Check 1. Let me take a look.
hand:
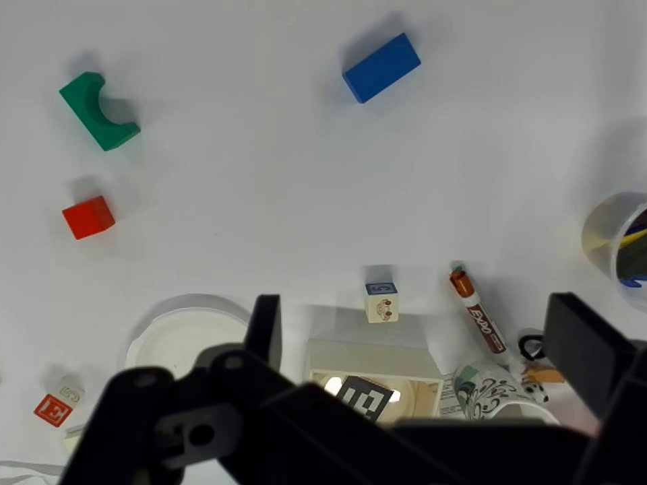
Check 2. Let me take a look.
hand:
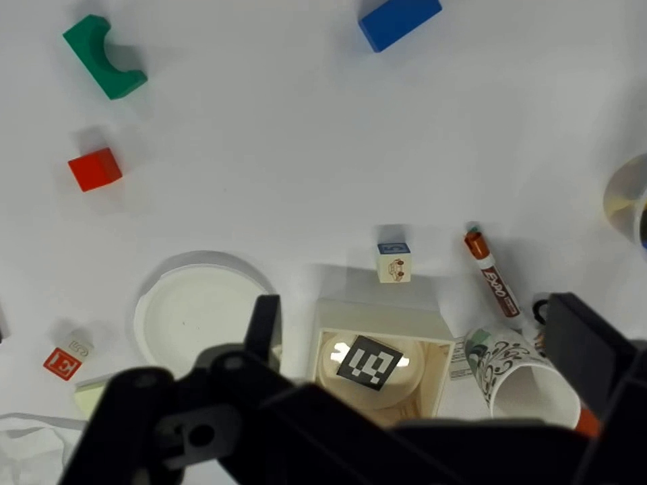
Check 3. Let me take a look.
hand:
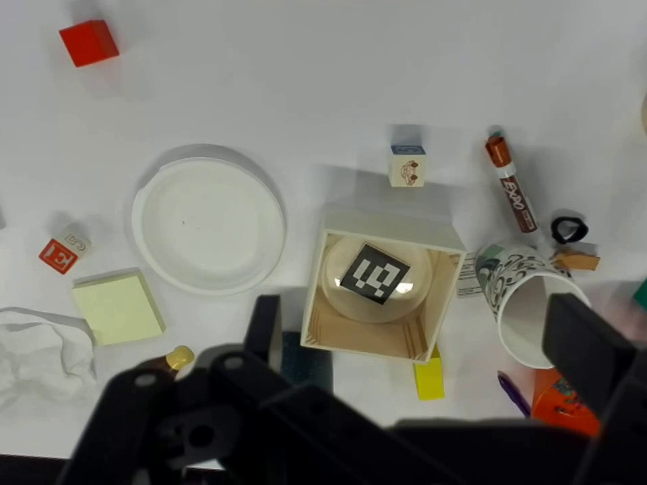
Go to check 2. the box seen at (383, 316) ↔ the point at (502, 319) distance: 13.5 centimeters
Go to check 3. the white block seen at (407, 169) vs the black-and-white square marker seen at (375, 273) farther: the black-and-white square marker
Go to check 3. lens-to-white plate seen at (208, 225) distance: 50.5 centimeters
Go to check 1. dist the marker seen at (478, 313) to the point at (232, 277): 25.4 centimeters
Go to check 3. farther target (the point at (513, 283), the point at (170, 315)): the point at (170, 315)
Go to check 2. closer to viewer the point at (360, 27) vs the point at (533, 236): the point at (360, 27)
